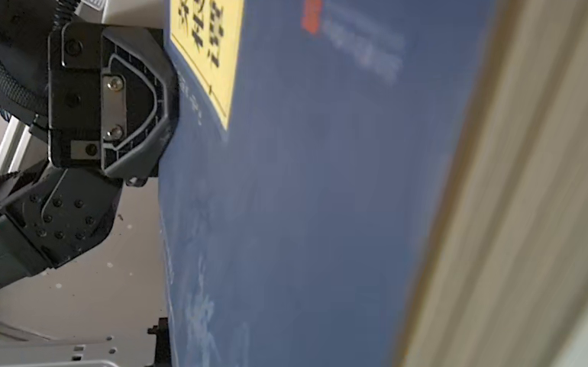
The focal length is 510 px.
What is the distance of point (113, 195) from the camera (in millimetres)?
327

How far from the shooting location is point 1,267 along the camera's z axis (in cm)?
33.9

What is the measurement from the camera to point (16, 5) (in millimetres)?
287

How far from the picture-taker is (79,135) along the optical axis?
0.26 metres
